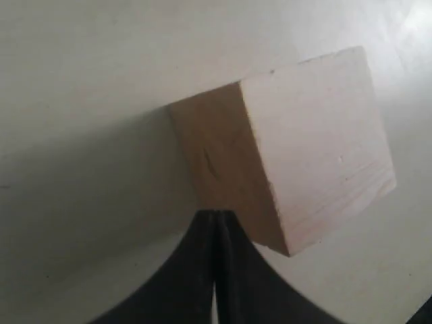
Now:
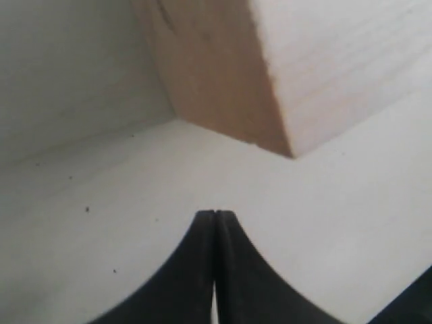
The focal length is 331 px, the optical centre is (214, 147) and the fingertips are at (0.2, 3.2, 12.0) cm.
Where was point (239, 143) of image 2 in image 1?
[258, 245]
